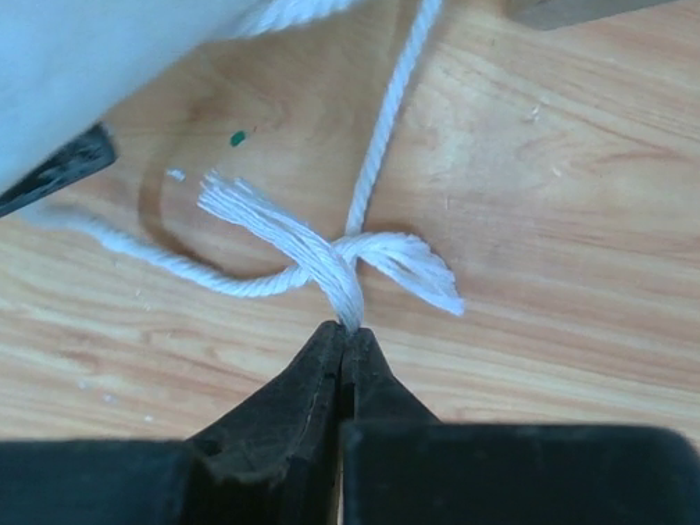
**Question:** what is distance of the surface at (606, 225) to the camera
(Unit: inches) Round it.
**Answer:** 8 inches

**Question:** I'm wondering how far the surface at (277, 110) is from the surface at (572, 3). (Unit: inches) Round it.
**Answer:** 4 inches

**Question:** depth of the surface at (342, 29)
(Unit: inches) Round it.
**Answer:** 7 inches

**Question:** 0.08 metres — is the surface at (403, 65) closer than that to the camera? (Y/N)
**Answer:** N

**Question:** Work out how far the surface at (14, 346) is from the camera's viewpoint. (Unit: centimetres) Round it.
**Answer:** 23 centimetres

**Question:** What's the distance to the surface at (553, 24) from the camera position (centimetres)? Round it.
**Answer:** 17 centimetres

